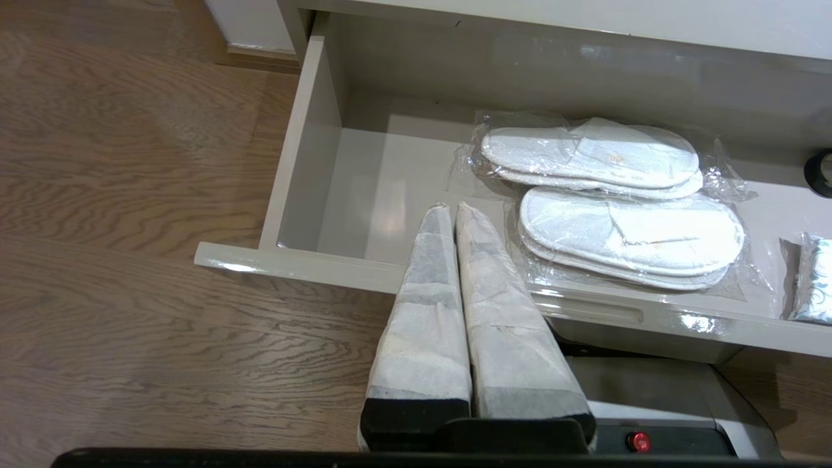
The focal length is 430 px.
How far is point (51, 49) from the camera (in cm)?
110.8
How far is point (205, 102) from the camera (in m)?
1.068
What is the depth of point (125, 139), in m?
1.037
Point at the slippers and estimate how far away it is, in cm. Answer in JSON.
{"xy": [624, 207], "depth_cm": 52.9}
